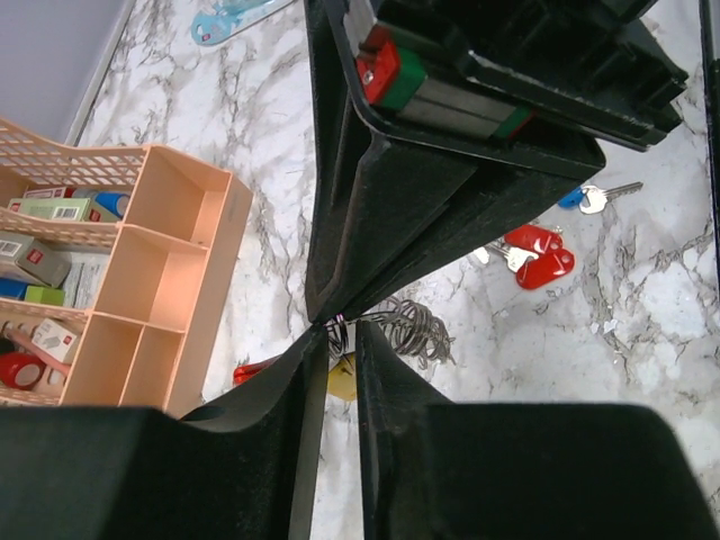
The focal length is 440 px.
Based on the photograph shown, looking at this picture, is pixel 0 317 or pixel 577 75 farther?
pixel 0 317

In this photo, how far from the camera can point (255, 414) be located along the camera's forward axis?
0.07 m

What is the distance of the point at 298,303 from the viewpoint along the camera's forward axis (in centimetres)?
41.3

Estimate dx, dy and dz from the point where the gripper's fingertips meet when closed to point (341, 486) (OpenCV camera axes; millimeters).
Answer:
(-11, 149, 201)

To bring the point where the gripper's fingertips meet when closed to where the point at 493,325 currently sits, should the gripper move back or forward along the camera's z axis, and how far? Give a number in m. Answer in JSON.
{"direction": "forward", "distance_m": 0.210}

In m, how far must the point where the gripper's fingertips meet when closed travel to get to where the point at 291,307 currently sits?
0.27

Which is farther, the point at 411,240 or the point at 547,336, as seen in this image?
the point at 547,336

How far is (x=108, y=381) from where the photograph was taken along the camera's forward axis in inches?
14.97

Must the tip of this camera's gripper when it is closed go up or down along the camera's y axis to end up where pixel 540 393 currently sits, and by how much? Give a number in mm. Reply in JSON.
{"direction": "down", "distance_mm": 70}

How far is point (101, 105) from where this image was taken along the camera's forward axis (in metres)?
0.59

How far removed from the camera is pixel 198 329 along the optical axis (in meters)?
0.40

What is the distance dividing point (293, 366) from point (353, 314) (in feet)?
0.14

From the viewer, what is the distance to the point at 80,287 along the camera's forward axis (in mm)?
472

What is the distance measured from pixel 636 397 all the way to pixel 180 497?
1.168 feet

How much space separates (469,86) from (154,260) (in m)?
0.42

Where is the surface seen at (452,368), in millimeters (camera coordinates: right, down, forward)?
(72, 75, 356)

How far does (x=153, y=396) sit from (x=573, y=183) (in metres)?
0.40

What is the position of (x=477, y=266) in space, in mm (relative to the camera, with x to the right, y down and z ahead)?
(97, -9, 378)

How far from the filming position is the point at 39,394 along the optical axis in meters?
0.44

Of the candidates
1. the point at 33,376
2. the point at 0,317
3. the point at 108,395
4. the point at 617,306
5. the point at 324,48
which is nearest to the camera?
the point at 324,48

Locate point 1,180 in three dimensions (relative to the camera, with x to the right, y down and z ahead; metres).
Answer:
(-0.426, -0.112, 0.513)

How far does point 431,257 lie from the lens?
0.11 metres

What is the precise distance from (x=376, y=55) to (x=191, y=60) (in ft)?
1.99

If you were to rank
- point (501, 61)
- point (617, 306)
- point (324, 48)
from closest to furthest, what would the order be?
point (501, 61) < point (324, 48) < point (617, 306)

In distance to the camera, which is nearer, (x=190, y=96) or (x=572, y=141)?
(x=572, y=141)

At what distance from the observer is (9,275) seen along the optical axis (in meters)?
0.47

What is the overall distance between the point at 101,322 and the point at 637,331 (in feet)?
1.41
